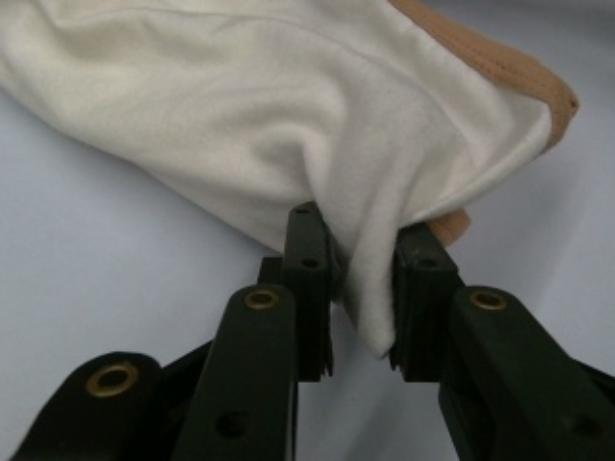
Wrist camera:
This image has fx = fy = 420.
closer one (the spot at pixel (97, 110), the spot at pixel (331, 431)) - The spot at pixel (331, 431).
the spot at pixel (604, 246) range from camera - 5.0 inches.
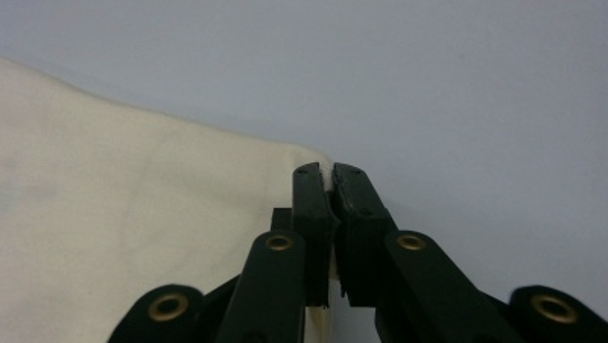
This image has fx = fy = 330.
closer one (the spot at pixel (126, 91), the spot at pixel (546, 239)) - The spot at pixel (546, 239).
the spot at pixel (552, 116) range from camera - 6.8 inches.
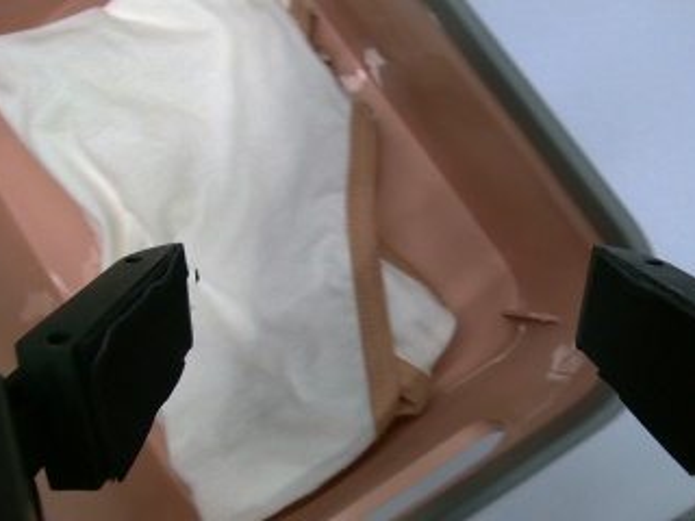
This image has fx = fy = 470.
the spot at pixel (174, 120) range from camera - 8.2 inches.
